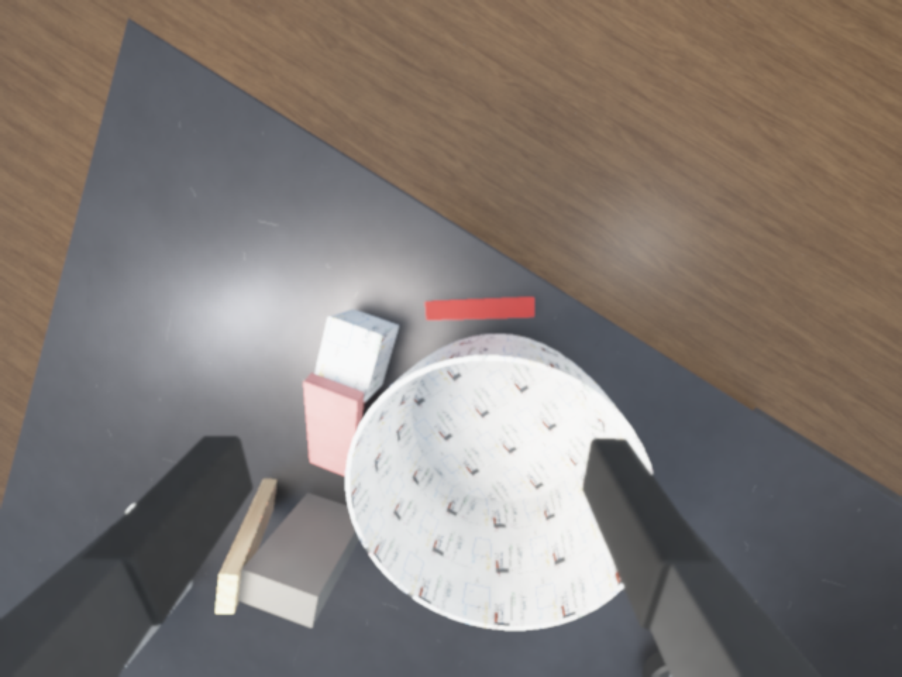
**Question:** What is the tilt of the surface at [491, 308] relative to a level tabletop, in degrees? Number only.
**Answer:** 0

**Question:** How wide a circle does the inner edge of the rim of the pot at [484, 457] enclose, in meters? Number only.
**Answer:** 0.228

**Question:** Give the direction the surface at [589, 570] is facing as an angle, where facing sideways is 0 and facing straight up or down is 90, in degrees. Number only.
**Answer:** 2

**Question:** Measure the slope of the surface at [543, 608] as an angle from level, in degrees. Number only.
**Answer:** 90

